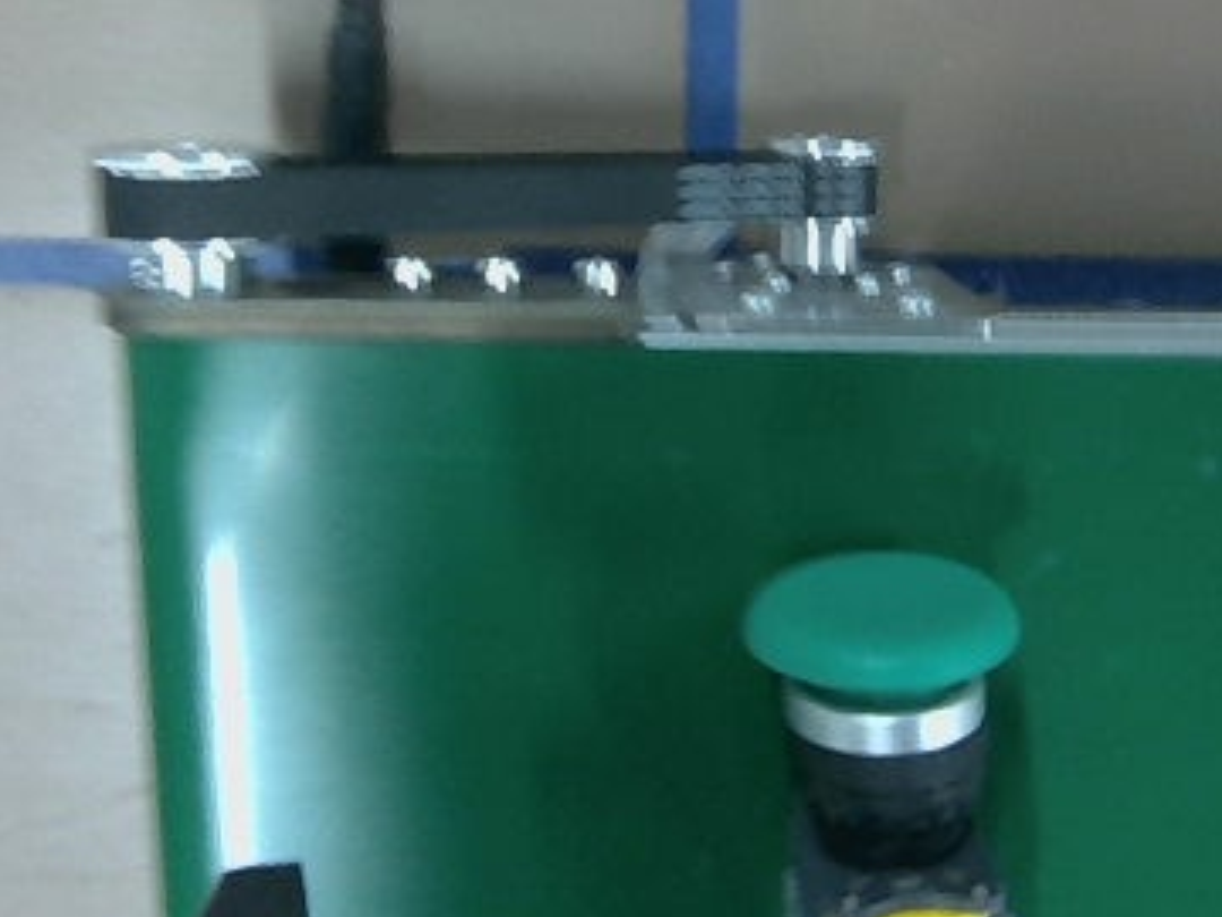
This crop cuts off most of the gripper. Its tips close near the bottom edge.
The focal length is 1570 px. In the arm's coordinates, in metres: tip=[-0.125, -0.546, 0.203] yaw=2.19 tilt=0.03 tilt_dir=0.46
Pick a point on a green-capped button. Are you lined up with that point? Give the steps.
Green-capped button: pixel (884, 626)
Where the gripper would land: (739, 611)
Error right in the picture ≈ 0.022 m
Error up in the picture ≈ -0.001 m
Picture right, in the arm's axes = (cos(yaw), sin(yaw)) = (cos(2.19), sin(2.19)) = (-0.580, 0.814)
Picture up, in the arm's axes = (-sin(yaw), cos(yaw)) = (-0.814, -0.580)
Move = error right * picture right + error up * picture up = 0.022 * (-0.580, 0.814) + (-0.001) * (-0.814, -0.580) = (-0.012, 0.018) m
Target = tip + move = (-0.125, -0.546) + (-0.012, 0.018) = (-0.137, -0.528) m
Distance to move = sqrt((-0.012)^2 + 0.018^2) = 0.022 m
Lined up (within 0.02 m)? 0.022 >= 0.02, so no
